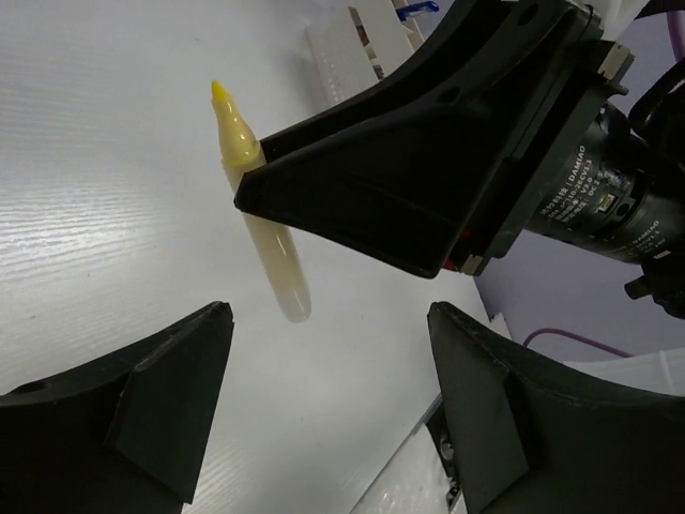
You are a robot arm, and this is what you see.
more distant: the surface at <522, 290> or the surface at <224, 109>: surface at <522, 290>
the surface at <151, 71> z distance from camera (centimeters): 33.6
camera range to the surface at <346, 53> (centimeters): 48.5
